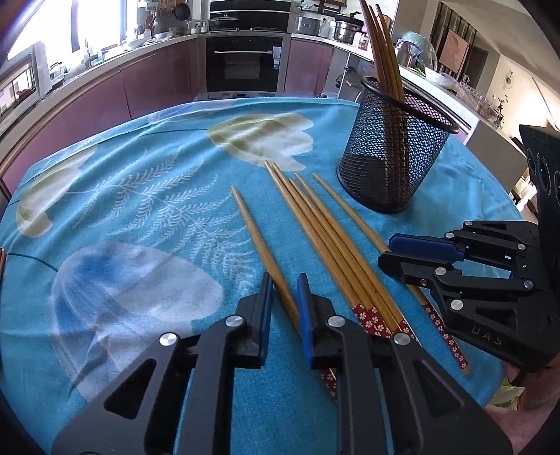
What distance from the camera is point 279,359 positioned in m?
0.102

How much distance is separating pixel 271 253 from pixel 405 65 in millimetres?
1373

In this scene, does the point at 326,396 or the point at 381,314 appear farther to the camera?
the point at 381,314

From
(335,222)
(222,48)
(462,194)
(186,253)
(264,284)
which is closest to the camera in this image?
(264,284)

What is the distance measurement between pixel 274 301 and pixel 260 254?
3.3 cm

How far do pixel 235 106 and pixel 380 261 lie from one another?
25.9 cm

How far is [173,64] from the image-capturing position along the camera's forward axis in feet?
3.585

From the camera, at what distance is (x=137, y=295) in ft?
0.357

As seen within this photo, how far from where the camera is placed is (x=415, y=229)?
17.1cm

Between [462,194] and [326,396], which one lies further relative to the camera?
[462,194]

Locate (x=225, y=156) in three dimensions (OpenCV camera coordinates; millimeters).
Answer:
(-55, -67, 196)

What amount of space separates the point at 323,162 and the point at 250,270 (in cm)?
13.6

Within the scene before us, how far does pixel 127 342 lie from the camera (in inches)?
3.49

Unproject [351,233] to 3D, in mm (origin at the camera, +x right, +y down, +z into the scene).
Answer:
(53, 6, 160)

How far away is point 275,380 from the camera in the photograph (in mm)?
94

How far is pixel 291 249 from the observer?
14.6cm

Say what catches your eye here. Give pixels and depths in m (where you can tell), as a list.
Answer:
- oven (245,67): 1.715 m
- blue cloth (140,182): 0.165 m
- mesh cup (396,154)

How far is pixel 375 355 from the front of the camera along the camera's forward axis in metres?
0.064
